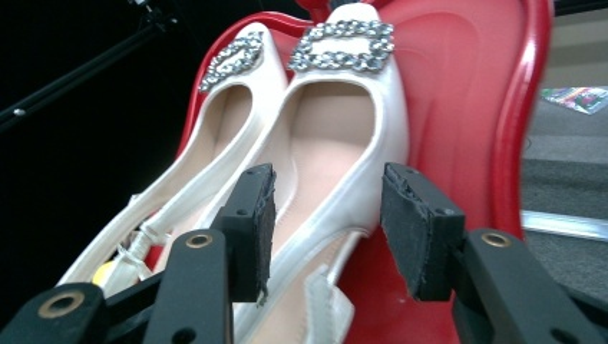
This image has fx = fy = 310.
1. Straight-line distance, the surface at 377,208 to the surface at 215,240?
3.7 inches
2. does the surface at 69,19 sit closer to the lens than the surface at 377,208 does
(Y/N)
N
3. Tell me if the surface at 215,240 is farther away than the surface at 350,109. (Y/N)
N
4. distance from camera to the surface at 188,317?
2.0 inches
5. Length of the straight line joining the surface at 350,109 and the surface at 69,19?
45.6 inches
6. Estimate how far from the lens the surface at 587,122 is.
57.3 inches
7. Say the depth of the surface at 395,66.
6.8 inches
